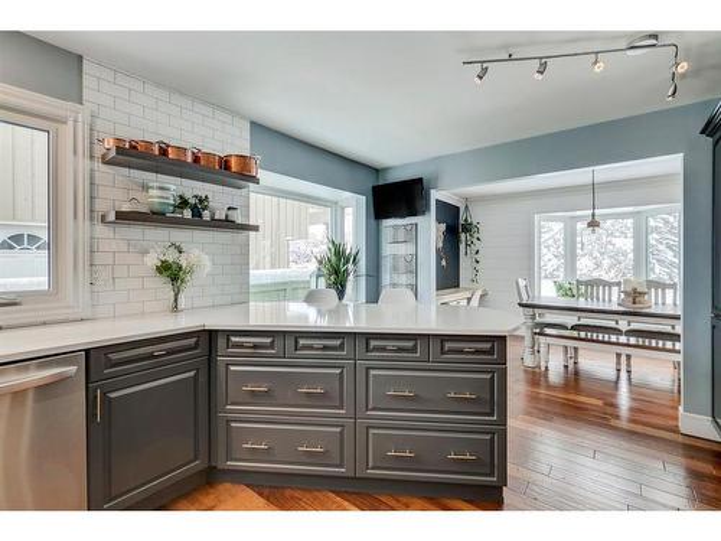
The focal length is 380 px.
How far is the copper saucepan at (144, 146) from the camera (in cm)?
227.1
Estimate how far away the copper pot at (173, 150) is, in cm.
237.5
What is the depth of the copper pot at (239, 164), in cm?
269.7
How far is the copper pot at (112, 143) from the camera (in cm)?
218.2
